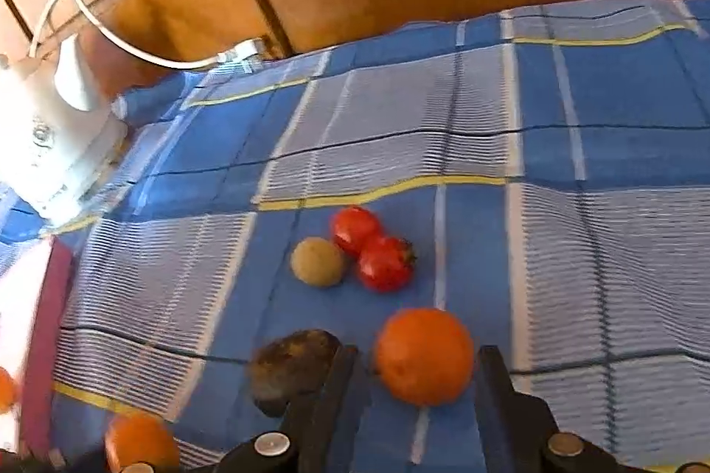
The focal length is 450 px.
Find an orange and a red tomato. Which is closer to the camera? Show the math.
Orange: at (425, 353), depth ≈ 16.3 cm
Red tomato: at (388, 259), depth ≈ 21.4 cm
Comparison: 16.3 < 21.4
Answer: orange
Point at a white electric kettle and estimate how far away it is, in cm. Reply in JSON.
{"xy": [48, 136], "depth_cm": 32.7}
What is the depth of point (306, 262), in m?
0.227
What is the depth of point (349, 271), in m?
0.236
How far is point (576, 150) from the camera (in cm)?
24.7
